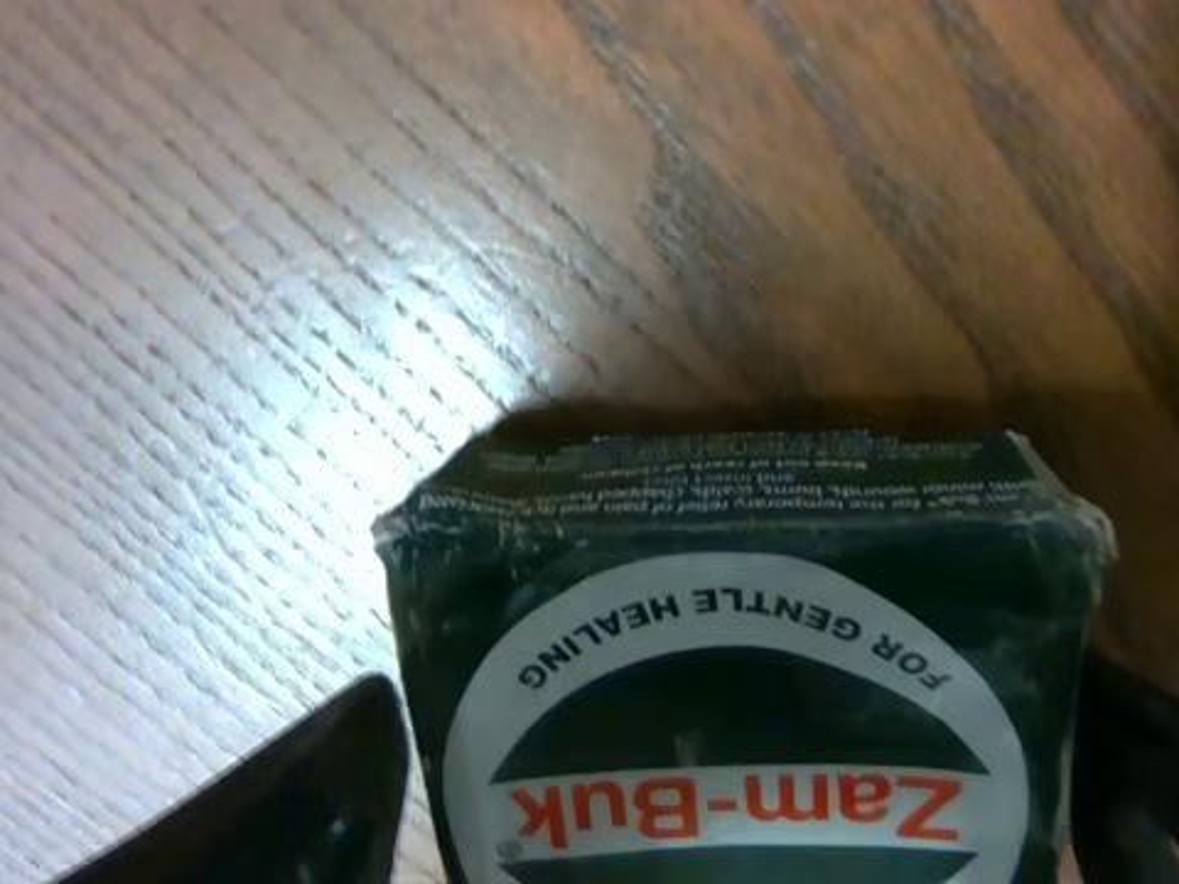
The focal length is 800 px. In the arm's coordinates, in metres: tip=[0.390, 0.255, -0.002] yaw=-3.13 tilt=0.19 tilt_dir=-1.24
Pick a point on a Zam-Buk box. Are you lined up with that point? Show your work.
Zam-Buk box: pixel (745, 664)
Going straight down, the gripper lands at: (698, 730)
Gap right in the image ~ 0.006 m
Gap up in the image ~ 0.020 m
Image right, in the arm's axes = (cos(yaw), sin(yaw)) = (cos(-3.13), sin(-3.13)) = (-1.000, -0.012)
Image up, in the arm's axes = (-sin(yaw), cos(yaw)) = (0.012, -1.000)
Move = gap right * image right + gap up * image up = 0.006 * (-1.000, -0.012) + 0.020 * (0.012, -1.000) = (-0.006, -0.020) m
New position = tip + move = (0.390, 0.255) + (-0.006, -0.020) = (0.384, 0.235) m
Distance to move = sqrt((-0.006)**2 + (-0.020)**2) = 0.021 m
Lined up (within 0.02 m)? 0.021 >= 0.02, so no
